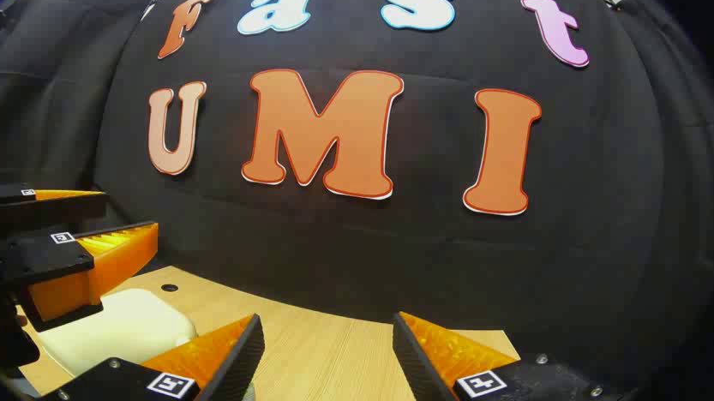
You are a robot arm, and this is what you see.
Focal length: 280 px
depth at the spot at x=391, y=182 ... 0.574 m
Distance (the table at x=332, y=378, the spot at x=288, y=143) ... 0.582 m
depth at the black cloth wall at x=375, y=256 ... 0.616 m
